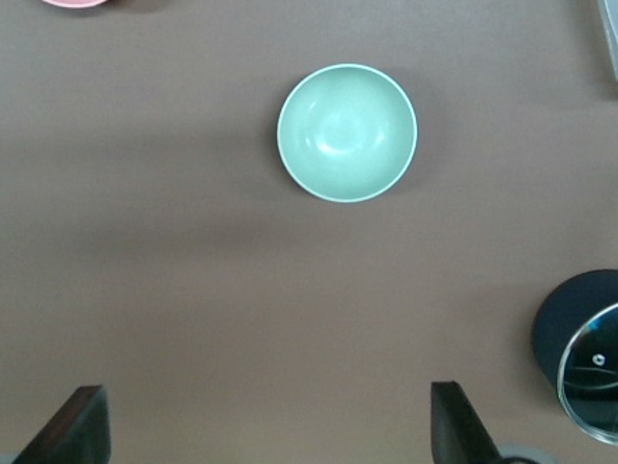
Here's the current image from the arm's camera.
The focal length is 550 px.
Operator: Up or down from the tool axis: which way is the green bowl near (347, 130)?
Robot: It's up.
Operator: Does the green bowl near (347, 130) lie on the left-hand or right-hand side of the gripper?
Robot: Looks like right.
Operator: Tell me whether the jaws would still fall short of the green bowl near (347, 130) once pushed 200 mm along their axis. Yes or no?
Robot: yes
